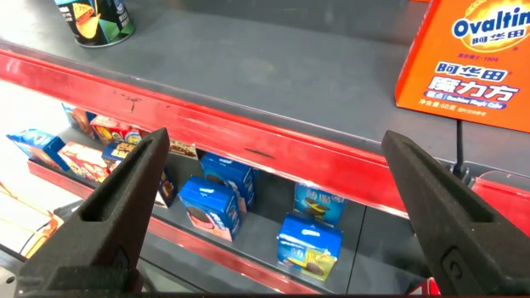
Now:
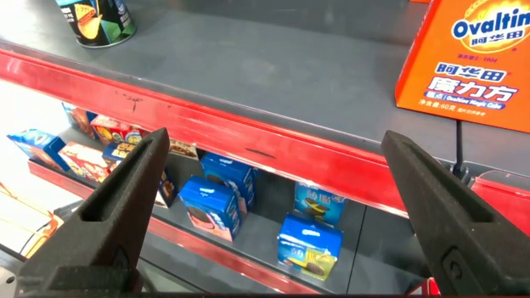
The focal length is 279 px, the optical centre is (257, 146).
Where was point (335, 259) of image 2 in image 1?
[334, 259]
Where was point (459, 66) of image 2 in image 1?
[459, 66]
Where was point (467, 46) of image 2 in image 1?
[468, 45]
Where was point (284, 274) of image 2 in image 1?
[284, 274]
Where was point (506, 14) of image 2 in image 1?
[507, 13]
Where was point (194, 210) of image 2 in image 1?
[193, 210]
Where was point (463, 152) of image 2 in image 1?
[463, 152]
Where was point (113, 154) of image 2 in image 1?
[112, 154]
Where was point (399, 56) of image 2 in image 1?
[399, 55]
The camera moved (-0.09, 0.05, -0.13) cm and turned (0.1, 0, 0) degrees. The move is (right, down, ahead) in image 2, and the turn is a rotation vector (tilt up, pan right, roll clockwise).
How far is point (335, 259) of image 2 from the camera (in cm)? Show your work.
Same point in image 1: (334, 259)
Lens distortion: small
Corrected for the turn = (334, 259) rotated by (-0.1, 0, 0) degrees = (334, 260)
Parallax in x = 334 - 335 = -1 px, too small to triangulate
Depth: about 44.3 cm
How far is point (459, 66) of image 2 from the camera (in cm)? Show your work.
Same point in image 1: (459, 66)
Lens distortion: small
Corrected for the turn = (459, 66) rotated by (-0.1, 0, 0) degrees = (459, 67)
Parallax in y = 67 - 66 = 1 px, too small to triangulate
Depth: about 18.3 cm
